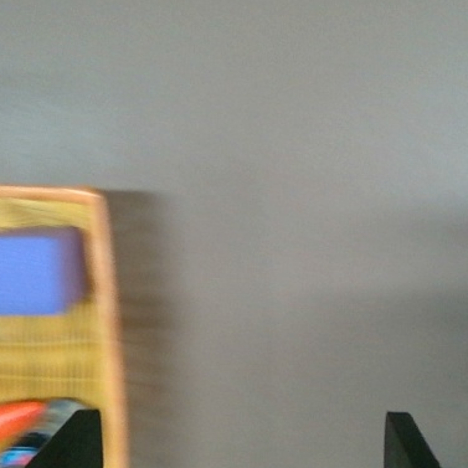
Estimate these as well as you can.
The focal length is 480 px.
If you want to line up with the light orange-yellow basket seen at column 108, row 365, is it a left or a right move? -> Left, as far as I can tell.
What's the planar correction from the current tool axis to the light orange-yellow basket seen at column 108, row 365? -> It's 11.5 cm left and 3.7 cm down in the gripper's frame.
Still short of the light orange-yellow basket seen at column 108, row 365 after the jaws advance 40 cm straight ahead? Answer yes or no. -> no
